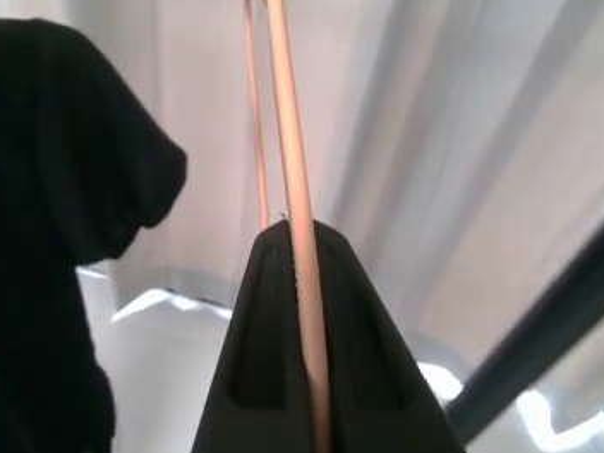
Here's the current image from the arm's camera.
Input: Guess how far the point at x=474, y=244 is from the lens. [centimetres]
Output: 104.1 cm.
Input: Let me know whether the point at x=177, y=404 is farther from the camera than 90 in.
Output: No.
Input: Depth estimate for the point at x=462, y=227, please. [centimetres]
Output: 101.3 cm.
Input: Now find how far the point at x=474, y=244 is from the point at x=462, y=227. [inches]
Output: 2.0 in.
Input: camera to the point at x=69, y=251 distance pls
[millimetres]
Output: 431 mm.
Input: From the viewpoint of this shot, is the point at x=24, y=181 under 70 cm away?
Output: Yes.
